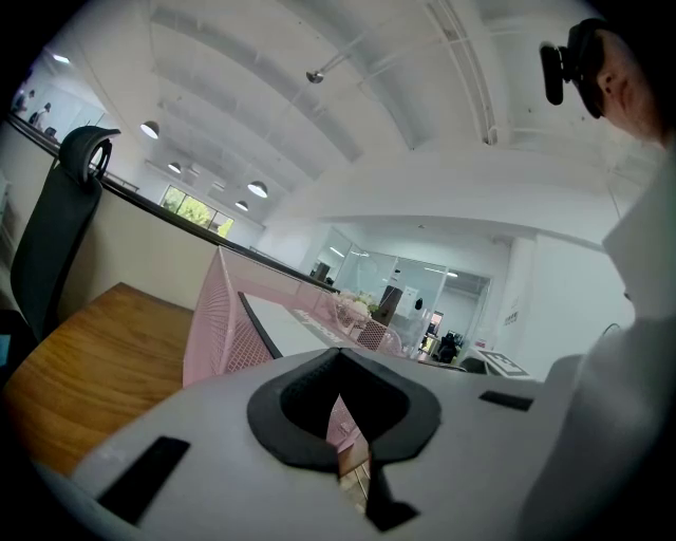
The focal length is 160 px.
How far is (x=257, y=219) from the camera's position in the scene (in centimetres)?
523.3

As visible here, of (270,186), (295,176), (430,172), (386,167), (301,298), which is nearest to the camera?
(301,298)

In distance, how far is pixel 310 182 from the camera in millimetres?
4068

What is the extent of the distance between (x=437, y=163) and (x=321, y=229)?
251.2cm

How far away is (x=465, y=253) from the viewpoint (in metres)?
2.72

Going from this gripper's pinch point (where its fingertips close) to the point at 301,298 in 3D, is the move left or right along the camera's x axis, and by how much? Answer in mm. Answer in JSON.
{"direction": "left", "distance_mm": 109}

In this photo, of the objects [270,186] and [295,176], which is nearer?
[295,176]

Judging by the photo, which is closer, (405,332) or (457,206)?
(457,206)

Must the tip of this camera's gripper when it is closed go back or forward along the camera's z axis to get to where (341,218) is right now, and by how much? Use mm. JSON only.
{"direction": "forward", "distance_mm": 2608}

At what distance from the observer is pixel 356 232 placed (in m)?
4.26

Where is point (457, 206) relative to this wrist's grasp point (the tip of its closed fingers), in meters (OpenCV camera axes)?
(1.238, -0.715, 1.267)

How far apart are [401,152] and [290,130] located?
89.80 inches

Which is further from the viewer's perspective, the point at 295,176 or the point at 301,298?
the point at 295,176

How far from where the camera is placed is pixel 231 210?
4688 mm

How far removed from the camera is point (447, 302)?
131.63 inches

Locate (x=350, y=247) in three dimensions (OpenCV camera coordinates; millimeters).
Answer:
(315, -601, 4321)

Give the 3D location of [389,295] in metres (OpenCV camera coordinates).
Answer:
(0.536, 0.272, 1.633)

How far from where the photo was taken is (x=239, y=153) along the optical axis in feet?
10.98

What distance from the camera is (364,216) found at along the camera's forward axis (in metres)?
2.28

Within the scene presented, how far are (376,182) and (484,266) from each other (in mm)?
2559

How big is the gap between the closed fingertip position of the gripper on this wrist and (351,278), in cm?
429.5

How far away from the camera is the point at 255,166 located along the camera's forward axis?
3772mm

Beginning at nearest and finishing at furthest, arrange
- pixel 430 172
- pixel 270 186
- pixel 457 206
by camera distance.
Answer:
1. pixel 457 206
2. pixel 430 172
3. pixel 270 186

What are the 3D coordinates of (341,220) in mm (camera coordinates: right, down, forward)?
(56, -904, 2836)

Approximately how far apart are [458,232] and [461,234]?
0.05 metres

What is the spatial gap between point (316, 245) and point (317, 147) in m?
2.18

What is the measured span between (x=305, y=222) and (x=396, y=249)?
7.522ft
